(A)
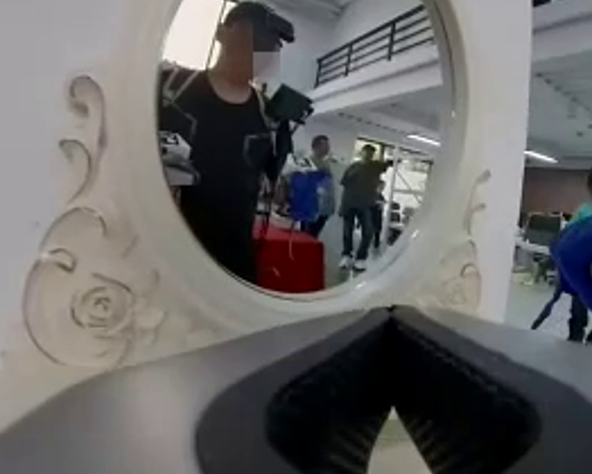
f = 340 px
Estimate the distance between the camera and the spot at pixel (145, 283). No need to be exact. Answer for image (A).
about 379 mm
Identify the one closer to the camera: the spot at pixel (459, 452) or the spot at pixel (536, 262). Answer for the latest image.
the spot at pixel (459, 452)
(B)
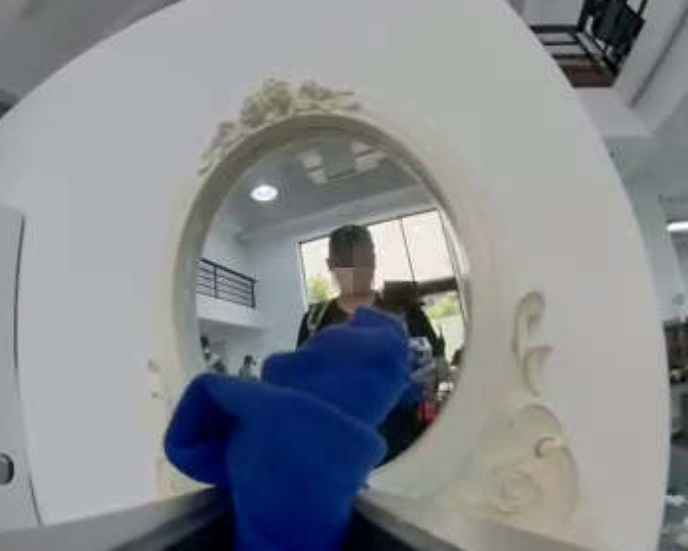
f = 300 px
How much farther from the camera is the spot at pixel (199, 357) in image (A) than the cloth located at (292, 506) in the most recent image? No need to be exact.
31 mm
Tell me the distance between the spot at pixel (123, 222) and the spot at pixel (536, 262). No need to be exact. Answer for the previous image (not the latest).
about 5866 mm
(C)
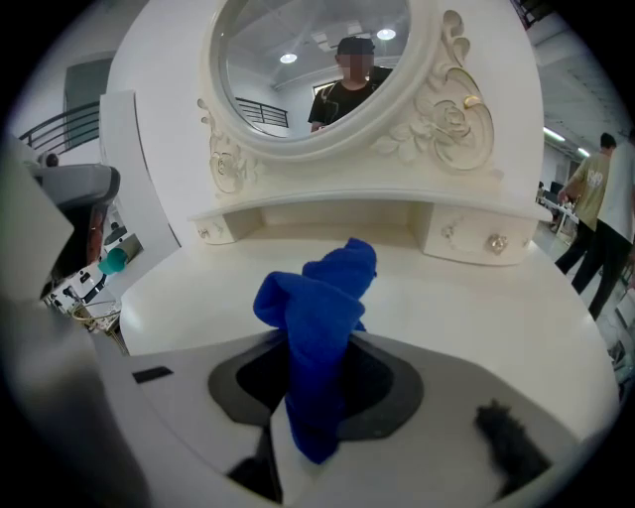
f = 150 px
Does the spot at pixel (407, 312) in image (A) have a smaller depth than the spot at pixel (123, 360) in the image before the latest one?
yes
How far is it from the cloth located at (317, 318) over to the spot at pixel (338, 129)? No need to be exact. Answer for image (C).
about 281 mm
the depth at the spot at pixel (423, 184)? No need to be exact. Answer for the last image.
about 212 mm
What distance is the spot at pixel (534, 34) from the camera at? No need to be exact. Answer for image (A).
about 2053 mm
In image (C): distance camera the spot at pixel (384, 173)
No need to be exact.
about 233 mm
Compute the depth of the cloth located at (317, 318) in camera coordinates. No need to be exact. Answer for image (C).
about 75 mm
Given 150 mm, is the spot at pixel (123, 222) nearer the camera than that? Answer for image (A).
no
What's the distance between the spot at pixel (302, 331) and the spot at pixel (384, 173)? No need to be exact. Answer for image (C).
about 274 mm
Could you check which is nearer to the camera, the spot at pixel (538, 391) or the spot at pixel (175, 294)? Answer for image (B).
the spot at pixel (538, 391)
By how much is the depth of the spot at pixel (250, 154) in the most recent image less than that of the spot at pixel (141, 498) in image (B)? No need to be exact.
141 mm
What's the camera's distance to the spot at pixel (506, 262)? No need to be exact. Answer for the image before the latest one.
about 353 mm
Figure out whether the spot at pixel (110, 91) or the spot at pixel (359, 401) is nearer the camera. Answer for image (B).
the spot at pixel (359, 401)
